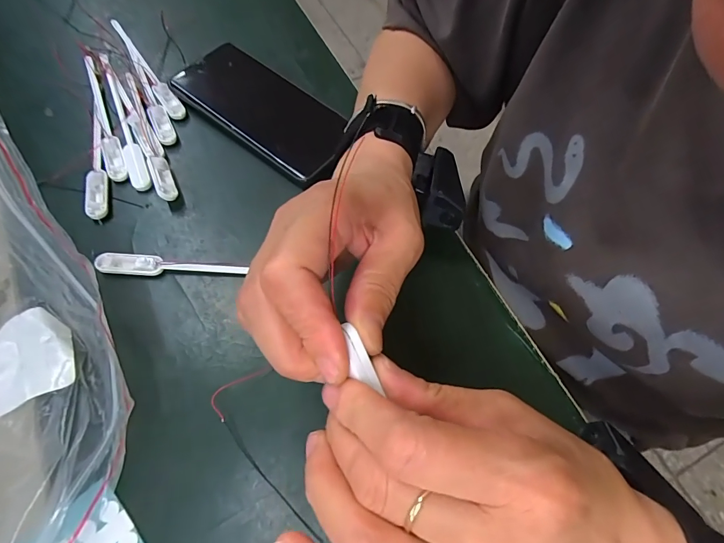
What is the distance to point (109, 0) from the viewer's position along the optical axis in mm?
392

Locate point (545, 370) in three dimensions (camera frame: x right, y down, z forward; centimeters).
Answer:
(12.3, 6.6, 26.2)

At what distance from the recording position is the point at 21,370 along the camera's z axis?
226 mm

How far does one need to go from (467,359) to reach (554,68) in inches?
7.55

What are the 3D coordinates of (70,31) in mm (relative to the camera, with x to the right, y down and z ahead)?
(-279, -230, 373)

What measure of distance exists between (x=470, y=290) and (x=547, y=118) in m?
0.12

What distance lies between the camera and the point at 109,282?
0.909ft

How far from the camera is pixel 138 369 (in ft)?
0.82

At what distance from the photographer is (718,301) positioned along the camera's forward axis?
0.20 metres

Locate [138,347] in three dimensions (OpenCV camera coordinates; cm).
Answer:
(-14.8, 5.0, 25.8)

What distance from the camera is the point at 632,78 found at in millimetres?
200

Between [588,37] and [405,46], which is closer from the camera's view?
[588,37]

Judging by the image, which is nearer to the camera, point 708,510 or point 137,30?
point 137,30

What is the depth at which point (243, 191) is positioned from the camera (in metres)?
0.31

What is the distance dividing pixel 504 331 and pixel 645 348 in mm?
82

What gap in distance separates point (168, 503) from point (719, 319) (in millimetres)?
309

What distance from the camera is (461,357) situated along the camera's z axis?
0.905 ft

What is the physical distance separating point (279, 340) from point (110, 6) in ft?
1.43

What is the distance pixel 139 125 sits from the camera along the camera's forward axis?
31.9 centimetres

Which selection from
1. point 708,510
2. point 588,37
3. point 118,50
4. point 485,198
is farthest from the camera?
point 708,510

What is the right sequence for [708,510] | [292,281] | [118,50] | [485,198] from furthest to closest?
[708,510] > [118,50] > [485,198] > [292,281]

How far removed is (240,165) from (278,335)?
0.22 meters

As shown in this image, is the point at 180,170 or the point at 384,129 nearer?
the point at 384,129
